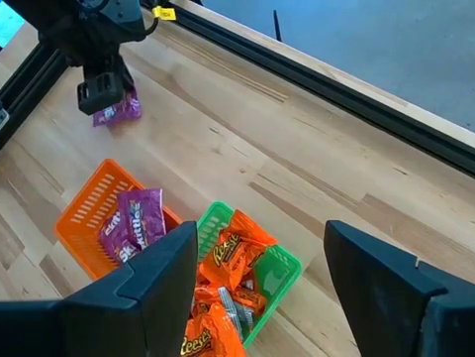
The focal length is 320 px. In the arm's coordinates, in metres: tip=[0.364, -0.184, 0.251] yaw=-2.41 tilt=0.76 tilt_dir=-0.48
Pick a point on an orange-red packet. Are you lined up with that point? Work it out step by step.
Orange-red packet: at (244, 241)
Where the gripper would land if lowered straight down: (325, 275)
Error right in the picture ≈ -0.068 m
Error up in the picture ≈ 0.030 m
Picture right, in the arm's axes = (cos(yaw), sin(yaw)) = (cos(-2.41), sin(-2.41)) = (-0.744, -0.668)
Picture up, in the arm's axes = (-sin(yaw), cos(yaw)) = (0.668, -0.744)
Move = error right * picture right + error up * picture up = -0.068 * (-0.744, -0.668) + 0.030 * (0.668, -0.744) = (0.071, 0.023) m
Target = tip + move = (0.364, -0.184) + (0.071, 0.023) = (0.435, -0.161) m
Distance to move = sqrt(0.071^2 + 0.023^2) = 0.075 m
Lined up (within 0.02 m)? 0.075 >= 0.02, so no
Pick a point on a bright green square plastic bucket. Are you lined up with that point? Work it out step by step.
Bright green square plastic bucket: at (277, 268)
Where the gripper would land if lowered straight down: (325, 275)
Error right in the picture ≈ -0.048 m
Error up in the picture ≈ 0.008 m
Picture right, in the arm's axes = (cos(yaw), sin(yaw)) = (cos(-2.41), sin(-2.41)) = (-0.744, -0.668)
Picture up, in the arm's axes = (-sin(yaw), cos(yaw)) = (0.668, -0.744)
Move = error right * picture right + error up * picture up = -0.048 * (-0.744, -0.668) + 0.008 * (0.668, -0.744) = (0.041, 0.026) m
Target = tip + move = (0.364, -0.184) + (0.041, 0.026) = (0.405, -0.158) m
Distance to move = sqrt(0.041^2 + 0.026^2) = 0.049 m
Lined up (within 0.02 m)? 0.049 >= 0.02, so no
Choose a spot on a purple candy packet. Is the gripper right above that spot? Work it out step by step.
Purple candy packet: at (139, 201)
Where the gripper would land if lowered straight down: (325, 275)
Error right in the picture ≈ -0.196 m
Error up in the picture ≈ 0.082 m
Picture right, in the arm's axes = (cos(yaw), sin(yaw)) = (cos(-2.41), sin(-2.41)) = (-0.744, -0.668)
Picture up, in the arm's axes = (-sin(yaw), cos(yaw)) = (0.668, -0.744)
Move = error right * picture right + error up * picture up = -0.196 * (-0.744, -0.668) + 0.082 * (0.668, -0.744) = (0.201, 0.070) m
Target = tip + move = (0.364, -0.184) + (0.201, 0.070) = (0.565, -0.114) m
Distance to move = sqrt(0.201^2 + 0.070^2) = 0.213 m
Lined up (within 0.02 m)? 0.213 >= 0.02, so no
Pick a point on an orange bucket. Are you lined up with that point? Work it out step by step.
Orange bucket: at (90, 208)
Where the gripper would land if lowered straight down: (325, 275)
Error right in the picture ≈ -0.284 m
Error up in the picture ≈ 0.086 m
Picture right, in the arm's axes = (cos(yaw), sin(yaw)) = (cos(-2.41), sin(-2.41)) = (-0.744, -0.668)
Picture up, in the arm's axes = (-sin(yaw), cos(yaw)) = (0.668, -0.744)
Move = error right * picture right + error up * picture up = -0.284 * (-0.744, -0.668) + 0.086 * (0.668, -0.744) = (0.269, 0.126) m
Target = tip + move = (0.364, -0.184) + (0.269, 0.126) = (0.633, -0.058) m
Distance to move = sqrt(0.269^2 + 0.126^2) = 0.297 m
Lined up (within 0.02 m)? 0.297 >= 0.02, so no
